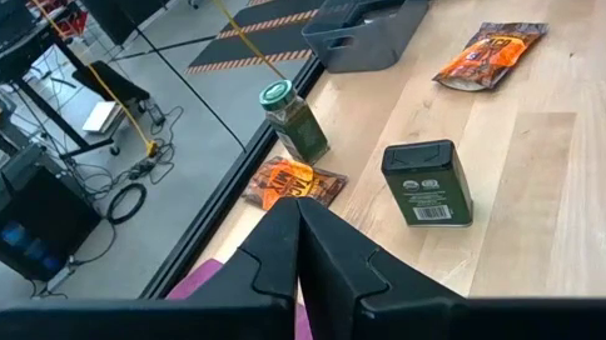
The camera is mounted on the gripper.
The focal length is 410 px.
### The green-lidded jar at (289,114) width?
4.7 centimetres.

